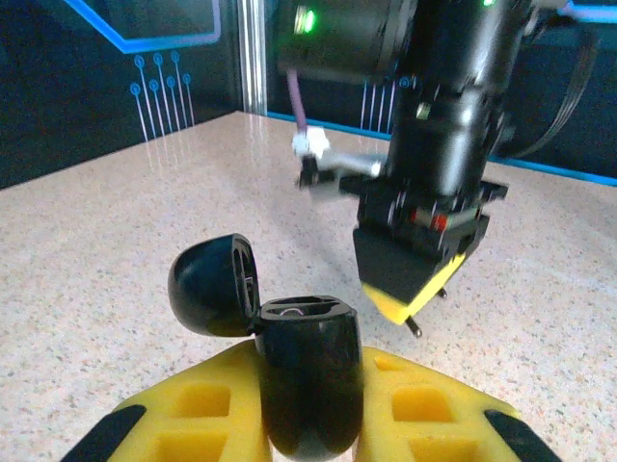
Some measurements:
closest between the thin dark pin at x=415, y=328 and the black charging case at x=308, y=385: The black charging case.
